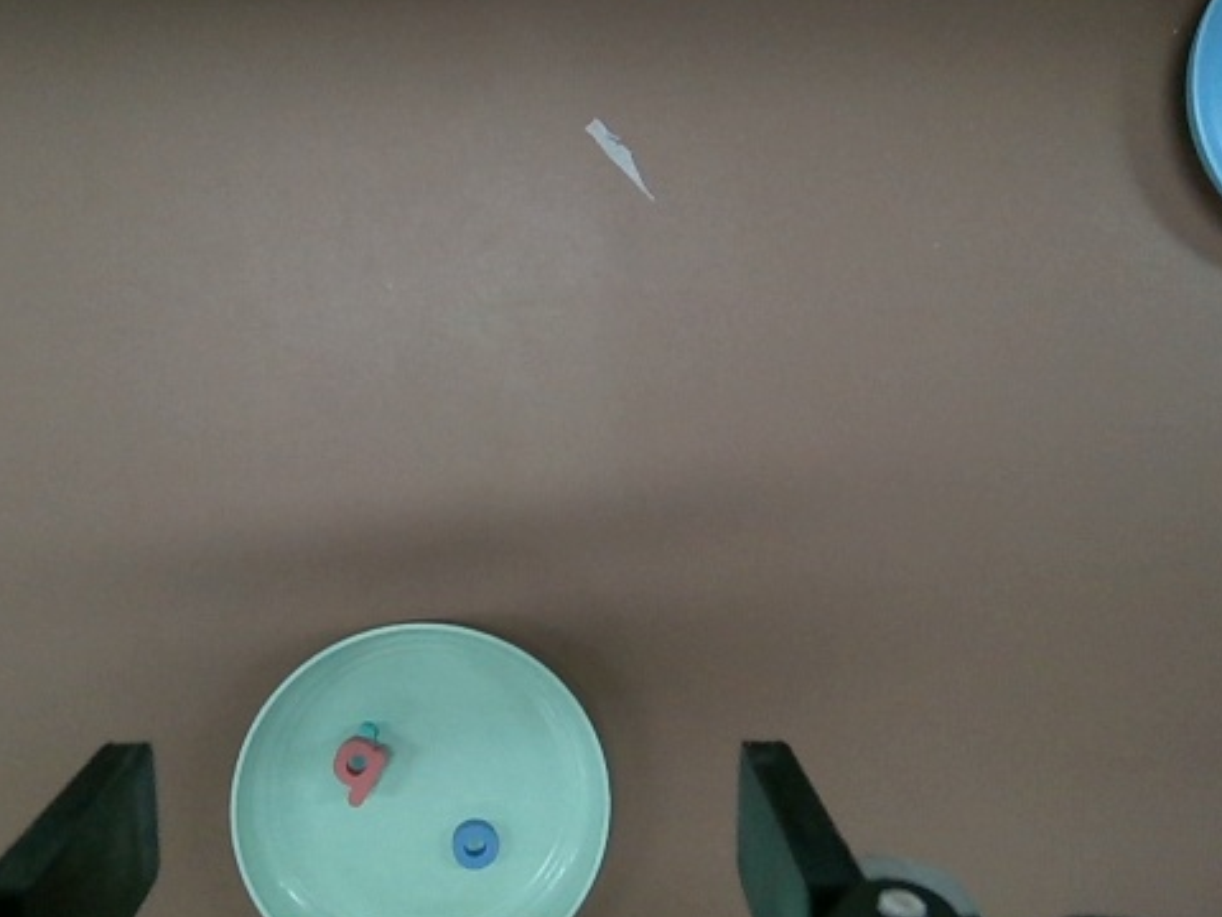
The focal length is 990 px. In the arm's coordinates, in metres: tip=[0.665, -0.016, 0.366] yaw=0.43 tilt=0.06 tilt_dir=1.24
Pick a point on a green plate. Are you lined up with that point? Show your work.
Green plate: at (388, 895)
Going straight down, the gripper lands at: (465, 475)
Gap right in the picture: about -0.048 m
Gap up in the picture: about -0.228 m
Picture right, in the arm's axes = (cos(yaw), sin(yaw)) = (cos(0.43), sin(0.43)) = (0.909, 0.417)
Picture up, in the arm's axes = (-sin(yaw), cos(yaw)) = (-0.417, 0.909)
Move = gap right * picture right + gap up * picture up = -0.048 * (0.909, 0.417) + (-0.228) * (-0.417, 0.909) = (0.051, -0.227) m
Goal = tip + move = (0.665, -0.016) + (0.051, -0.227) = (0.716, -0.243) m
Length of the move = sqrt(0.051^2 + (-0.227)^2) = 0.233 m
Lined up (within 0.02 m)? 0.233 >= 0.02, so no
